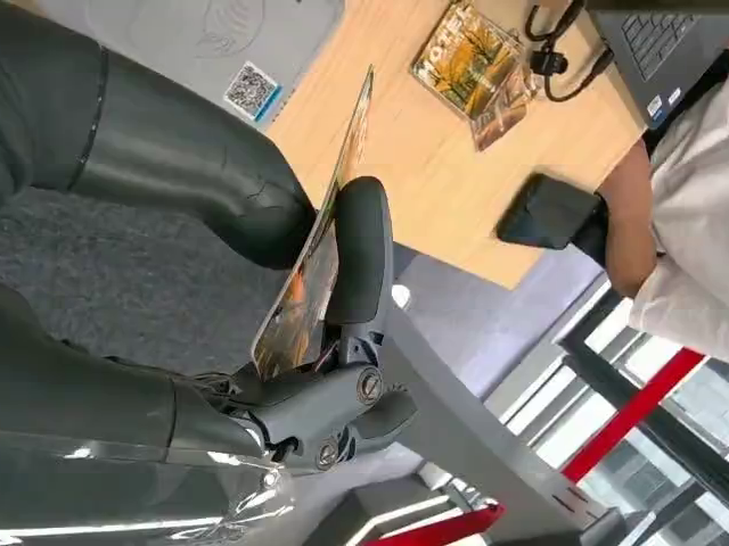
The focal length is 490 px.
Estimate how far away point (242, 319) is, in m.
1.52
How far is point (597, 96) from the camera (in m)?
0.47
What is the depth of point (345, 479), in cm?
300.9
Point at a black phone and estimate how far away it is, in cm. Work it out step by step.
Position in the image: (551, 209)
Edges: (529, 244), (569, 185)
Apparent size = sqrt((569 - 529)^2 + (244 - 185)^2) = 71 px
True size ≈ 7.4 cm
Depth = focal length * true size / apparent size = 490 * 7.4 / 71 = 51.1 cm
